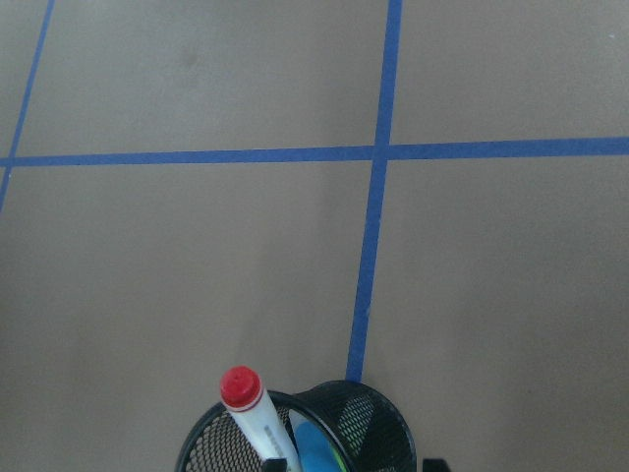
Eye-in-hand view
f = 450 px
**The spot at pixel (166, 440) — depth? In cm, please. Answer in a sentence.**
Seen from the camera, the spot at pixel (166, 440) lies at a depth of 32.0 centimetres.

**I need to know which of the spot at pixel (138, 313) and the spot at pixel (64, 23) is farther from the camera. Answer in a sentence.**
Of the spot at pixel (138, 313) and the spot at pixel (64, 23), the one farther from the camera is the spot at pixel (64, 23).

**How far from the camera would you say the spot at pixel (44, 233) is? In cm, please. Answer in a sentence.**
Along the camera's viewing axis, the spot at pixel (44, 233) is 42.3 centimetres out.

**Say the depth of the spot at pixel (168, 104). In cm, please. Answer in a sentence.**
From where the picture was taken, the spot at pixel (168, 104) is about 38.7 centimetres away.

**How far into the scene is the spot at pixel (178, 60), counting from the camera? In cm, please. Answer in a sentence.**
The camera sees the spot at pixel (178, 60) at a depth of 39.4 centimetres.

